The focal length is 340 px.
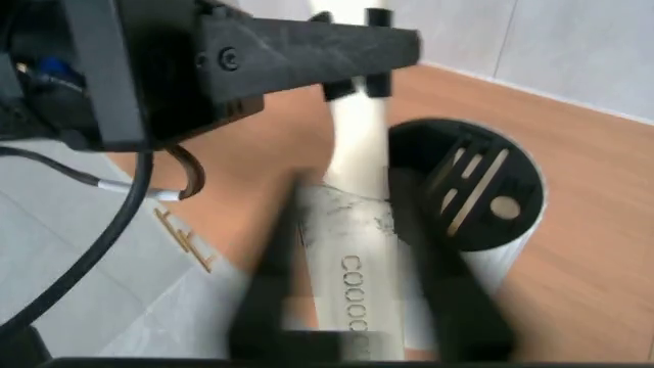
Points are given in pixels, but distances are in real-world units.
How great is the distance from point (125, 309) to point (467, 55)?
1320mm

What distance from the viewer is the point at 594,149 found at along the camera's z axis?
1.626ft

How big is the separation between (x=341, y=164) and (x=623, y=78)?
0.598m

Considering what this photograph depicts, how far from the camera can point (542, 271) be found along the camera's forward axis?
0.380m

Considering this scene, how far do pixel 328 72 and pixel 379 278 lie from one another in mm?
87

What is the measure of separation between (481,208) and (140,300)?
51.36 inches

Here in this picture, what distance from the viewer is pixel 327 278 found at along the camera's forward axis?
5.26 inches

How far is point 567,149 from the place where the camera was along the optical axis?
0.502 m

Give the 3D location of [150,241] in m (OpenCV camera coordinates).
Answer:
(-0.591, 0.199, 1.119)

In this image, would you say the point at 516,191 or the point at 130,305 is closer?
the point at 516,191

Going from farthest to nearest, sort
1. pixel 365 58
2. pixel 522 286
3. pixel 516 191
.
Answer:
pixel 522 286
pixel 516 191
pixel 365 58

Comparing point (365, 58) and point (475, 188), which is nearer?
point (365, 58)

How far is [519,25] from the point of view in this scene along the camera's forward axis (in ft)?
1.839

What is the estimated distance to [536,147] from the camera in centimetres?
51.1

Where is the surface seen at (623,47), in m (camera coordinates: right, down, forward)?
(0.437, -0.199, 0.487)

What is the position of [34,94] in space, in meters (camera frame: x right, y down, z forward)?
(-0.131, -0.039, 0.148)

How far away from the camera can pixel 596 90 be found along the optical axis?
0.543 m

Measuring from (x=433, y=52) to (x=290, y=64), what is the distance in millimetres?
652

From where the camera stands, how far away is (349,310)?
133 millimetres

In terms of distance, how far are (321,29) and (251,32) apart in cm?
2.7

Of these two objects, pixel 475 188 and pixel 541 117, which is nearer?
pixel 475 188

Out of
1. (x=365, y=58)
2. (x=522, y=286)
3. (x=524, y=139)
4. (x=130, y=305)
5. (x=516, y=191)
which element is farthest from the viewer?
(x=130, y=305)

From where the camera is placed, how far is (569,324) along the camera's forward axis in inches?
13.30
